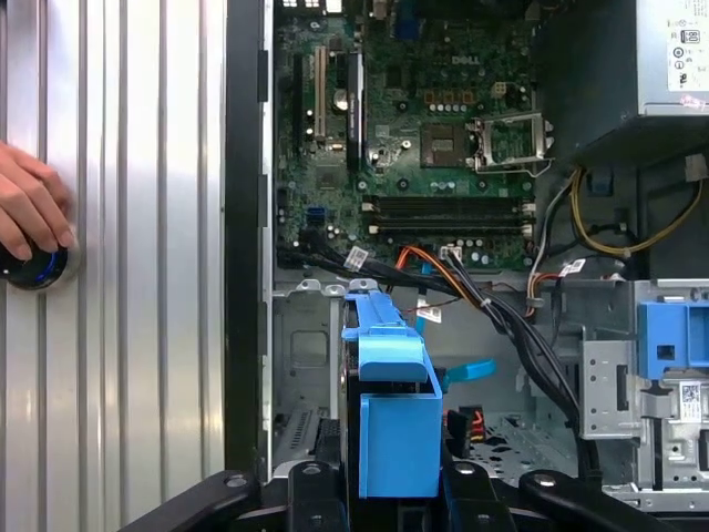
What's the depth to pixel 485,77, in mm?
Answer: About 419 millimeters.
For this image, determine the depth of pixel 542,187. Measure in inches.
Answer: About 17 inches.
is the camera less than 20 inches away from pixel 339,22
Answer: Yes.
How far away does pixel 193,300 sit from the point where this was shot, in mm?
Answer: About 431 millimeters.
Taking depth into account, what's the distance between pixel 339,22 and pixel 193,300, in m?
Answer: About 0.30 meters.
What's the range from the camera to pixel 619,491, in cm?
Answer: About 27 centimeters.
